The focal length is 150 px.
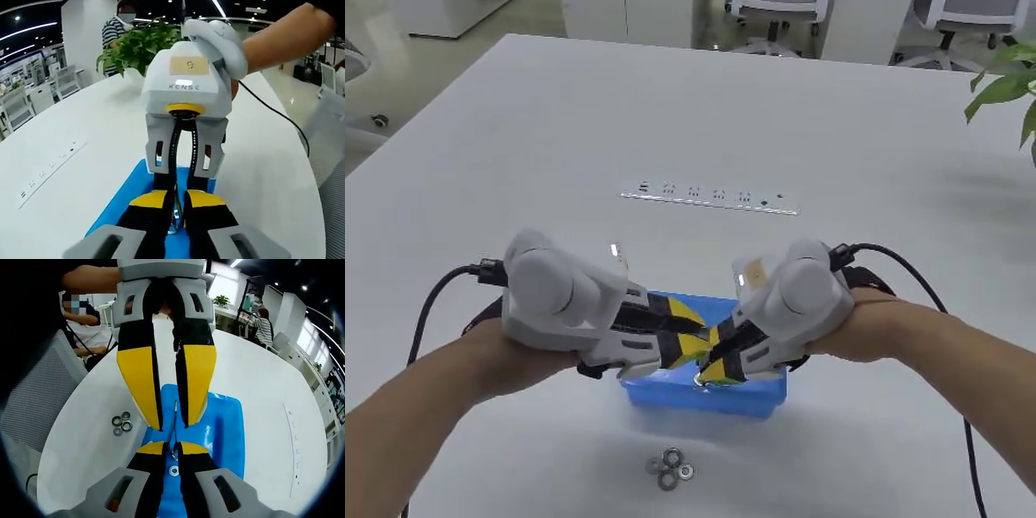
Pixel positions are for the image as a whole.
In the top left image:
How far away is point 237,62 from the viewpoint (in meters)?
0.090

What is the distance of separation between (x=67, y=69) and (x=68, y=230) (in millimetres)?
2749

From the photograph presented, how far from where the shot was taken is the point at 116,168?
299mm

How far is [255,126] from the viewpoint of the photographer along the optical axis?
1.269ft

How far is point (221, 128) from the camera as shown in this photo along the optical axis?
15.0cm

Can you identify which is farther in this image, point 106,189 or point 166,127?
point 106,189

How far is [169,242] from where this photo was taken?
167 mm

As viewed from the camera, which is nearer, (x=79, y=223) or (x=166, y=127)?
(x=166, y=127)

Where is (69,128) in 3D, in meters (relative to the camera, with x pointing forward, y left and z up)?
(0.462, 0.374, 0.001)

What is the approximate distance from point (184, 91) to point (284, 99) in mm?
3305

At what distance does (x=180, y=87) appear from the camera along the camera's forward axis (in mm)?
90

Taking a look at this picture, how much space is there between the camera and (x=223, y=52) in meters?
0.091

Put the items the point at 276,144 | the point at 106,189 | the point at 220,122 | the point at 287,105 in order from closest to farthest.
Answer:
the point at 220,122, the point at 106,189, the point at 276,144, the point at 287,105

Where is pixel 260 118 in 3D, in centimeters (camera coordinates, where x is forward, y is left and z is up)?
(41.8, -27.4, 3.1)

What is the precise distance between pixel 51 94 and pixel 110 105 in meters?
2.068

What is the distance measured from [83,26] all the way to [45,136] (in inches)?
114.34

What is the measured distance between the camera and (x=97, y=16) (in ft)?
7.181
